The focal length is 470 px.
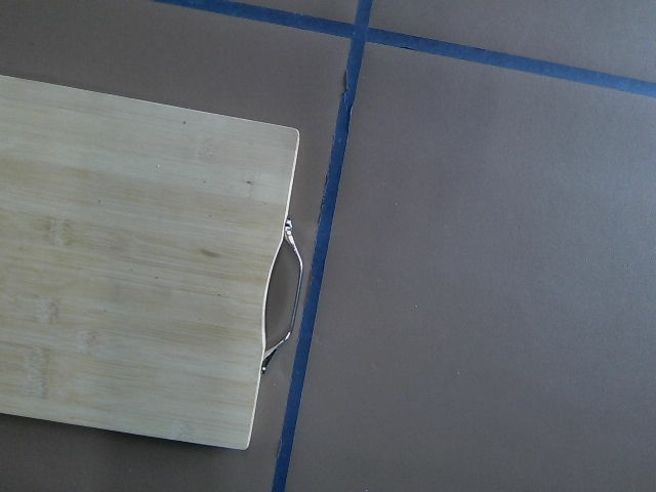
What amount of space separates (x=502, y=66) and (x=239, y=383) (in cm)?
31.0

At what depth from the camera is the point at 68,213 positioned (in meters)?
0.341

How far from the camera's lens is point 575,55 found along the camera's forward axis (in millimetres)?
357

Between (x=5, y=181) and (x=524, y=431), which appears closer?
(x=5, y=181)

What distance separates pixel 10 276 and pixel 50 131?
0.109m

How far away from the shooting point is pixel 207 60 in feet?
1.147

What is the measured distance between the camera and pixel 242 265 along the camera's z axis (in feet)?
1.145

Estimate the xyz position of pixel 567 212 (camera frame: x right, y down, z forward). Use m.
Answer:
(0.183, -0.024, 0.365)

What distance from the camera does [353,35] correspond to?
1.153 feet

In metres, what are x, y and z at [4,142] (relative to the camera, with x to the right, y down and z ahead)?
(-0.232, -0.073, 0.337)

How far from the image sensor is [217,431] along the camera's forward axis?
358 mm

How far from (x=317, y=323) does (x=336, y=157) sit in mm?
127

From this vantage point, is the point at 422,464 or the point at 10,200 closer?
the point at 10,200

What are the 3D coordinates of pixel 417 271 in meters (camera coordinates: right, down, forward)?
(0.068, 0.020, 0.364)

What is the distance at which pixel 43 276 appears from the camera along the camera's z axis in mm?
344

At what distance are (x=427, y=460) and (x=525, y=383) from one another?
0.320 ft

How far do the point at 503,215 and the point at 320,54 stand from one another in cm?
18.4

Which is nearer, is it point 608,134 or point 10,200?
point 10,200

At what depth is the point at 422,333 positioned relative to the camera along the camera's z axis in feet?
1.204

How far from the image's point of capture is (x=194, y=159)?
343 mm

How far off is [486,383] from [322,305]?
0.468ft
